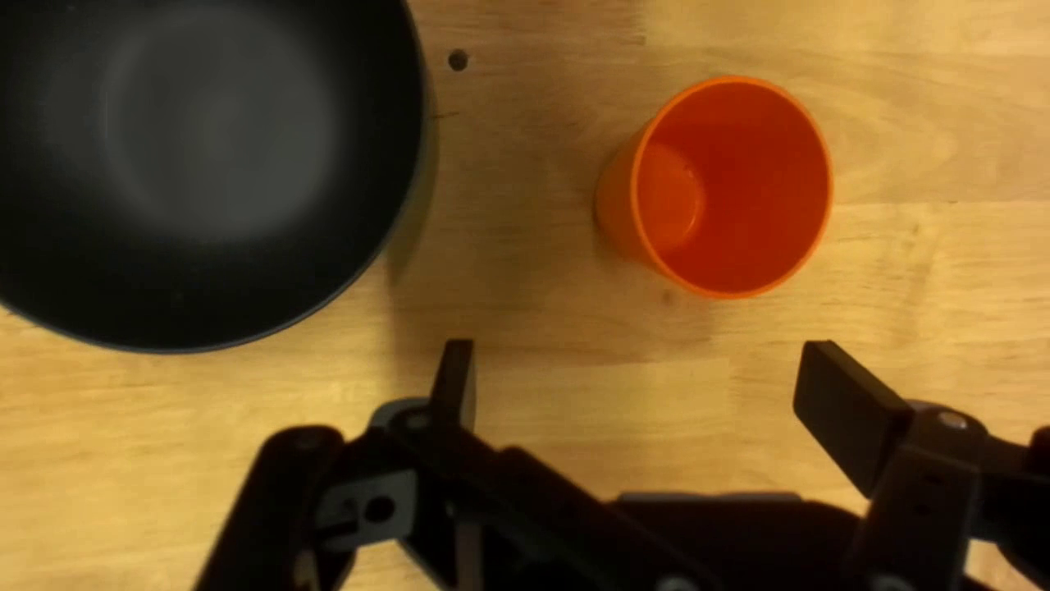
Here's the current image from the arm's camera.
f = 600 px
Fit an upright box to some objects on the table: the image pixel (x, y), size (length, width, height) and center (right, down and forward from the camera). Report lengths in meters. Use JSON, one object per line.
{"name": "orange plastic cup", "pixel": [726, 193], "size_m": [0.077, 0.073, 0.084], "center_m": [0.070, -0.043, 0.259]}

